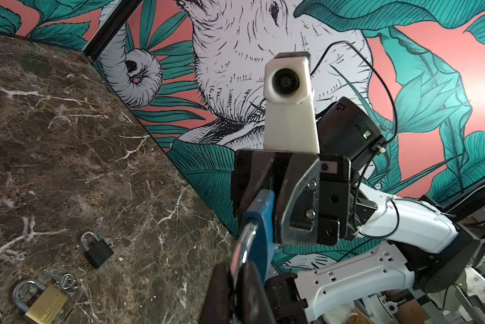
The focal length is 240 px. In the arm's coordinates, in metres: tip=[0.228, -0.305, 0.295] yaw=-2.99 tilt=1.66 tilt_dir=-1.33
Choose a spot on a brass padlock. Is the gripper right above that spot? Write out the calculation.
Brass padlock: pixel (41, 313)
Spot straight below the gripper: (232, 277)
Gap right in the picture ≈ -0.024 m
Gap up in the picture ≈ 0.119 m (measured in the arm's xy plane; from this camera angle, the point appears below the landing spot)
Picture right, in the arm's axes = (cos(yaw), sin(yaw)) = (cos(-2.99), sin(-2.99)) = (-0.989, -0.151)
Picture up, in the arm's axes = (-sin(yaw), cos(yaw)) = (0.151, -0.989)
Move = gap right * picture right + gap up * picture up = -0.024 * (-0.989, -0.151) + 0.119 * (0.151, -0.989) = (0.042, -0.114) m
Target = tip + move = (0.228, -0.305) + (0.042, -0.114) = (0.270, -0.419) m
Length of the move = sqrt(0.042^2 + (-0.114)^2) = 0.121 m
Lined up (within 0.02 m)? 0.121 >= 0.02, so no
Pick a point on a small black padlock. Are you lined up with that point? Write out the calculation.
Small black padlock: pixel (98, 252)
Spot straight below the gripper: (232, 277)
Gap right in the picture ≈ -0.010 m
Gap up in the picture ≈ 0.212 m
Picture right, in the arm's axes = (cos(yaw), sin(yaw)) = (cos(-2.99), sin(-2.99)) = (-0.989, -0.151)
Picture up, in the arm's axes = (-sin(yaw), cos(yaw)) = (0.151, -0.989)
Move = gap right * picture right + gap up * picture up = -0.010 * (-0.989, -0.151) + 0.212 * (0.151, -0.989) = (0.042, -0.208) m
Target = tip + move = (0.228, -0.305) + (0.042, -0.208) = (0.270, -0.513) m
Length of the move = sqrt(0.042^2 + (-0.208)^2) = 0.212 m
Lined up (within 0.02 m)? 0.212 >= 0.02, so no
